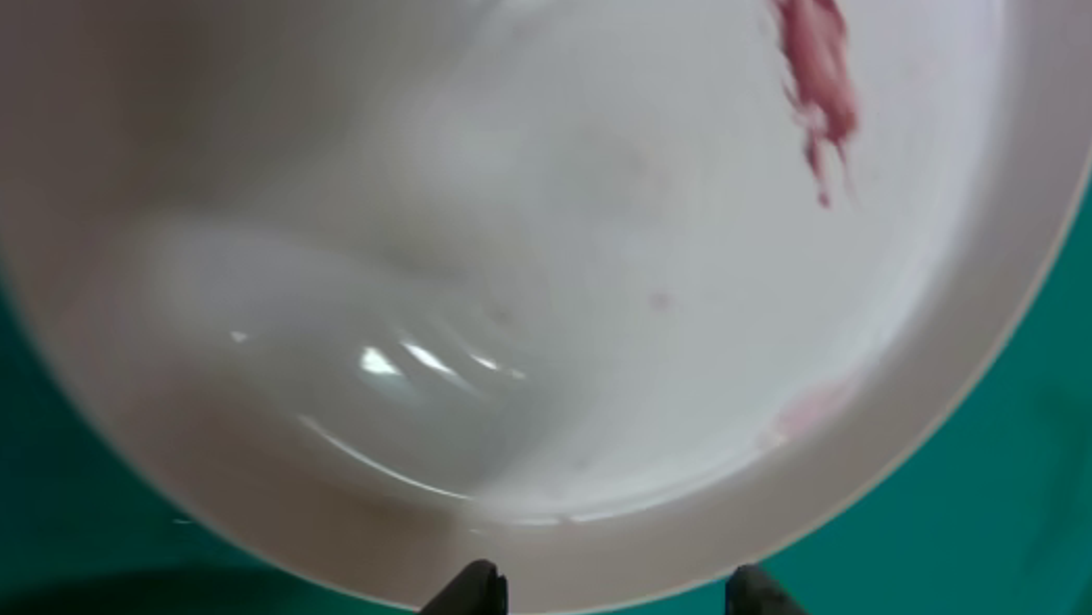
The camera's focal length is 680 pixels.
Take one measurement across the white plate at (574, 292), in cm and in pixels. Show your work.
Actual span ≈ 23.2 cm
Opposite edges: (13, 299), (1032, 299)
Apparent span = 1032 − 13 = 1019 px
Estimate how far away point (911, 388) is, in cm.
18.3
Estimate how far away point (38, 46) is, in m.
0.10
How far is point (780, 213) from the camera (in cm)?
14.8
